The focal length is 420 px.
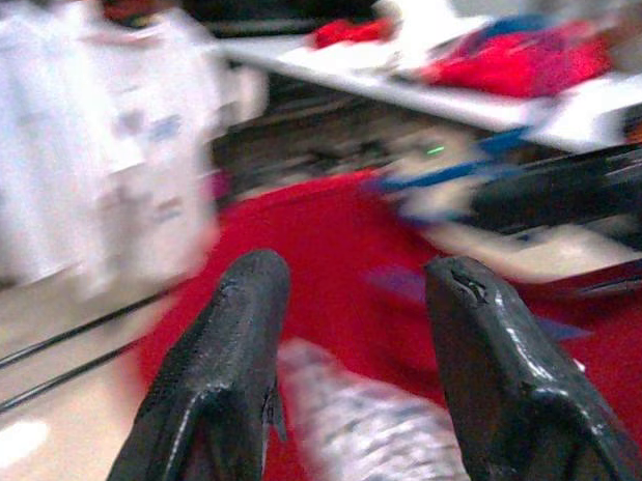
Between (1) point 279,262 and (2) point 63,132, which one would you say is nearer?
(1) point 279,262

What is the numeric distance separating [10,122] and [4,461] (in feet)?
2.156

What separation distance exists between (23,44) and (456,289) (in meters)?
0.797

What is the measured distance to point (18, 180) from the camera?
2.368 feet

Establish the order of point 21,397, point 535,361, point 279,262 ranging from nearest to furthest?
point 535,361, point 279,262, point 21,397

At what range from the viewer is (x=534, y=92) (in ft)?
2.358

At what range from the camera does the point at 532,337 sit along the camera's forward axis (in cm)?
6.5

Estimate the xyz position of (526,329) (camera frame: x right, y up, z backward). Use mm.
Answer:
(33, -14, -67)

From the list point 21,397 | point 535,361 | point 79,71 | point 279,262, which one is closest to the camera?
point 535,361

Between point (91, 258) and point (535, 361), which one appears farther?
point (91, 258)

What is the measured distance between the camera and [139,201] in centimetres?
96.4

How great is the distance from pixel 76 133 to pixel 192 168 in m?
0.248

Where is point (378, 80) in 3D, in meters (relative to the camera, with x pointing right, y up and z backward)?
(0.102, 0.286, -0.746)

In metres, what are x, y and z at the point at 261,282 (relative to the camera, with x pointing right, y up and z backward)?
(-0.011, -0.008, -0.081)

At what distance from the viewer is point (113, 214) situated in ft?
2.778

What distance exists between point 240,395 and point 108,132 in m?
0.799

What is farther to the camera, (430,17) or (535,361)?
(430,17)

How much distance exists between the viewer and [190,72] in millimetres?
805

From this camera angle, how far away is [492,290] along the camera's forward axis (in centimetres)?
7.4

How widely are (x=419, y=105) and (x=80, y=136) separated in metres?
0.578

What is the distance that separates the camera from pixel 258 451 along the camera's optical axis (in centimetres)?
7.2

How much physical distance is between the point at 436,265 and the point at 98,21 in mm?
912

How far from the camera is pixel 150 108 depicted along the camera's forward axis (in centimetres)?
84.4
